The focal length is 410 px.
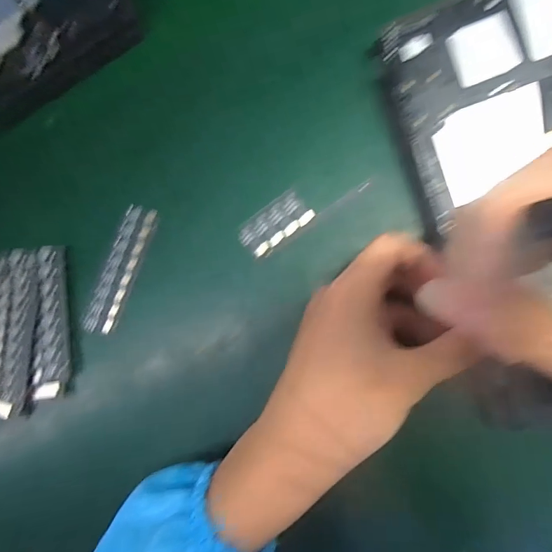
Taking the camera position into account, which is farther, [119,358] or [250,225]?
[119,358]

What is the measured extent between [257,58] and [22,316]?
0.33 m

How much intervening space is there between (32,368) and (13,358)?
0.02 meters

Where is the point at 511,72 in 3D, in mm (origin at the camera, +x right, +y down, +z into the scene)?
(133, -115, 234)

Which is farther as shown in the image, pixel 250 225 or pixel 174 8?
pixel 174 8

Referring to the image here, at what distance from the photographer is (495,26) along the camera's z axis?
0.24 meters

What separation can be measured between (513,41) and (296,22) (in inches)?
10.74

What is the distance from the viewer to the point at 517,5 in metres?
0.23

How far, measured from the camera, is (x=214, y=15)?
0.39 metres

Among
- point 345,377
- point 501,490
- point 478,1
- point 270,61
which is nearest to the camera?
point 345,377

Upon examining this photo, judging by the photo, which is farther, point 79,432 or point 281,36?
point 281,36

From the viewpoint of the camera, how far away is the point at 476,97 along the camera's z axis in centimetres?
23.8

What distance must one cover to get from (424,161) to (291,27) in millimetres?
288

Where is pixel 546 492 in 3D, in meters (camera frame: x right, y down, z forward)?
(0.191, 0.154, 0.287)

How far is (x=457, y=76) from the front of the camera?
24.0cm

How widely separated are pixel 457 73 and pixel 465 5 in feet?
0.13

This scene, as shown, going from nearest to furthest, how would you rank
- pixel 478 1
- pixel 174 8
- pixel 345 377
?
pixel 345 377, pixel 478 1, pixel 174 8

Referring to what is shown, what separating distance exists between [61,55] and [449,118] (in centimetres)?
27.2

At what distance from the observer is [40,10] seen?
0.30m

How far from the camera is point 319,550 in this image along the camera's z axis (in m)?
0.28

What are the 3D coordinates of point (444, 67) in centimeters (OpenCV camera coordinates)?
(9.8, -12.1, 24.1)

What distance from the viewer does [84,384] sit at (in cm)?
32.3

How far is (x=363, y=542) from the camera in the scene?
281mm
